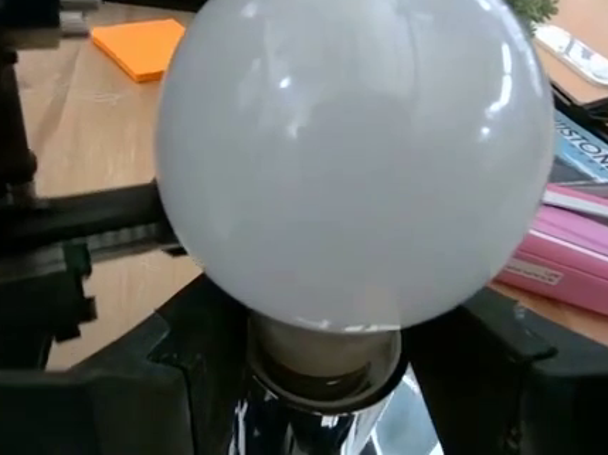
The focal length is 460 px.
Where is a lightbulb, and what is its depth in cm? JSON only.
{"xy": [353, 129], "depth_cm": 5.6}
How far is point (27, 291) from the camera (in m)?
0.098
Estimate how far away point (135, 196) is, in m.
0.114
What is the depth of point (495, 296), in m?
0.078
